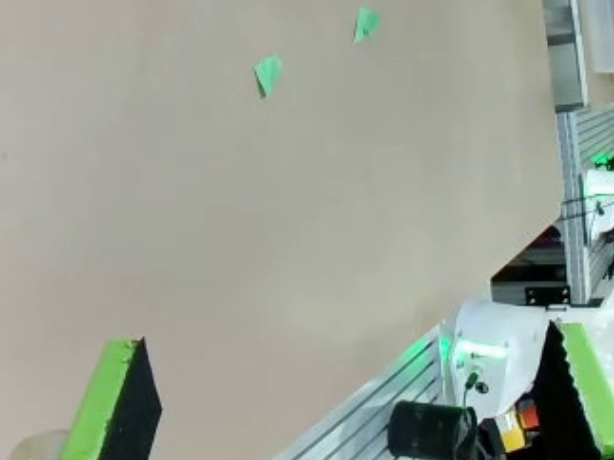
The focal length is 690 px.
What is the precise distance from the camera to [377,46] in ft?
1.938

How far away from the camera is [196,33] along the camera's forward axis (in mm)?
401

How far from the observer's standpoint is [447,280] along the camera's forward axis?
71.5 cm

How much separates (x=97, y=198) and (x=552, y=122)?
953 millimetres

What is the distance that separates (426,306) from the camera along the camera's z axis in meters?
0.673

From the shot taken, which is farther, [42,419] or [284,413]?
[284,413]

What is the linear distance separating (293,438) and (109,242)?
8.53 inches

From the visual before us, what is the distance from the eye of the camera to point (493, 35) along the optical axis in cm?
86.4

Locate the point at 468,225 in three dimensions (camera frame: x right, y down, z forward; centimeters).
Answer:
(18.3, -0.4, 76.6)

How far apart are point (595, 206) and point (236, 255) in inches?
73.73

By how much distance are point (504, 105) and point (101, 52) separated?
67.3 cm

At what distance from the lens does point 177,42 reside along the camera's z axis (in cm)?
38.7

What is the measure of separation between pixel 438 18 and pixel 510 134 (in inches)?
10.40

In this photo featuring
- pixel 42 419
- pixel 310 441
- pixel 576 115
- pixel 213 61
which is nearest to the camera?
pixel 42 419

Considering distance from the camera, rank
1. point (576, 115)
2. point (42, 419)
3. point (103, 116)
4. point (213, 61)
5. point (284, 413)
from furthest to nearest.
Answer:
1. point (576, 115)
2. point (284, 413)
3. point (213, 61)
4. point (103, 116)
5. point (42, 419)

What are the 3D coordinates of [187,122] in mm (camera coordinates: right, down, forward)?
(-70, -62, 396)

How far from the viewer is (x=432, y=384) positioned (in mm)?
1018

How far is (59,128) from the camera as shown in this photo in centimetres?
32.0

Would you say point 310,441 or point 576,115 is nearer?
point 310,441

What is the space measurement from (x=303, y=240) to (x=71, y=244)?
20.4cm

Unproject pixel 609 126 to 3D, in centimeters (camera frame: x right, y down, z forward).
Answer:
(127.4, -41.5, 268.7)

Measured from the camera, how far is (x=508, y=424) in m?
1.140

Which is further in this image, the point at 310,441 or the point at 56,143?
the point at 310,441
